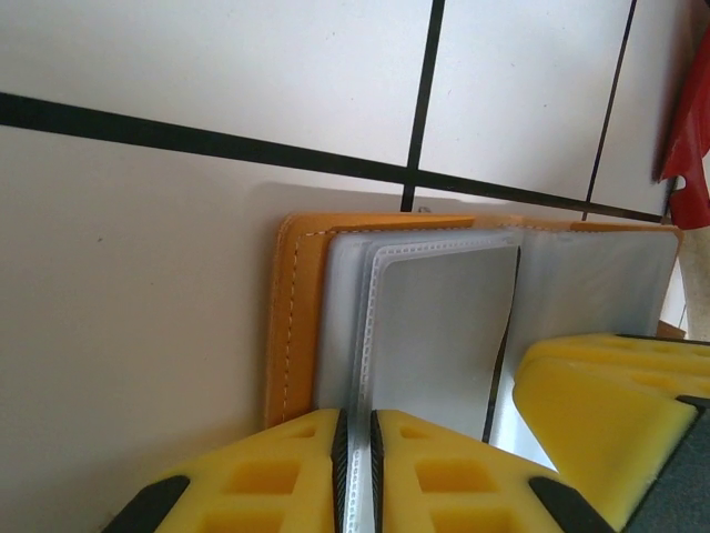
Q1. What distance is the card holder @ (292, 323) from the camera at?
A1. About 3 inches

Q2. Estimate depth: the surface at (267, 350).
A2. About 3 inches

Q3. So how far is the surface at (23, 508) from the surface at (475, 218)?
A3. About 4 inches

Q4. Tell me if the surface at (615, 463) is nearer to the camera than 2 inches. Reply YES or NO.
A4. NO

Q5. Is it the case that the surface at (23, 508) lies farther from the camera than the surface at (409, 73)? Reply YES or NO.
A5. NO

